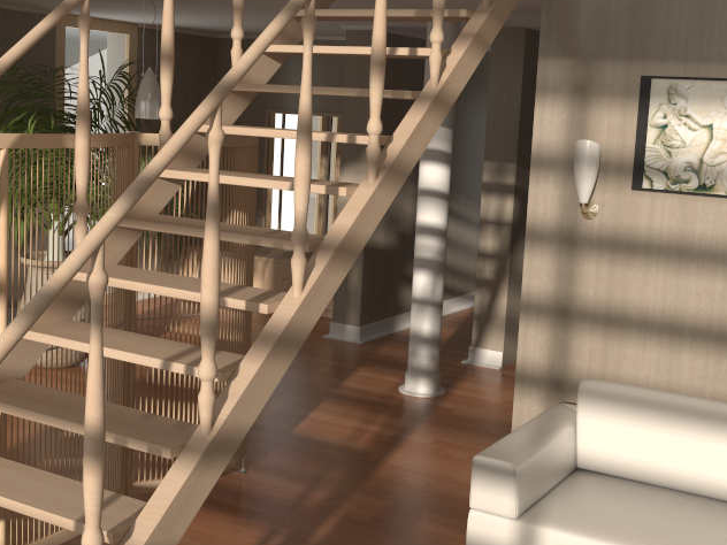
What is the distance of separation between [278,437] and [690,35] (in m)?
2.96

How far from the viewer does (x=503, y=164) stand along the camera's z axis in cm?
712

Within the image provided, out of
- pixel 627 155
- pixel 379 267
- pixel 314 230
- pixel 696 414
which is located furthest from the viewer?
pixel 314 230

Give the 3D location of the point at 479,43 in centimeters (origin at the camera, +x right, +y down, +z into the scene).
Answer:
(46, -91, 399)

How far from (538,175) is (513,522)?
1.67 m

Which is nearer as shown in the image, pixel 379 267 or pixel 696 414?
pixel 696 414

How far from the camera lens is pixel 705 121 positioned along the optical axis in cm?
419

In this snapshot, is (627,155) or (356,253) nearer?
(356,253)

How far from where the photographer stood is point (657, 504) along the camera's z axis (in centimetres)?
377

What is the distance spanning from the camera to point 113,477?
4254 mm

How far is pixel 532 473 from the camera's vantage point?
3.73 m

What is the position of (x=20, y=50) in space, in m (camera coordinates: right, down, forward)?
(-1.10, -0.71, 3.27)

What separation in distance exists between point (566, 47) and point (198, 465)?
2.63 metres

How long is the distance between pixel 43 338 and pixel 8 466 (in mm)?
432

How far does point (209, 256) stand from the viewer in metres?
2.77

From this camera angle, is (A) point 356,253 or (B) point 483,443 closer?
(A) point 356,253

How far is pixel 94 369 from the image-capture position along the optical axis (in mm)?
2455

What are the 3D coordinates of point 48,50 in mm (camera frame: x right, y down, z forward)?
(-2433, -1724, 7918)

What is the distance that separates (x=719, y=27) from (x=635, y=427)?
1.67 m

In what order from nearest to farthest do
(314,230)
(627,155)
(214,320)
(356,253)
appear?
(214,320)
(356,253)
(627,155)
(314,230)

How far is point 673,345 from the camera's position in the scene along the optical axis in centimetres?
438

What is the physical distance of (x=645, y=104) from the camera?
430cm

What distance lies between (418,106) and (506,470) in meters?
1.35
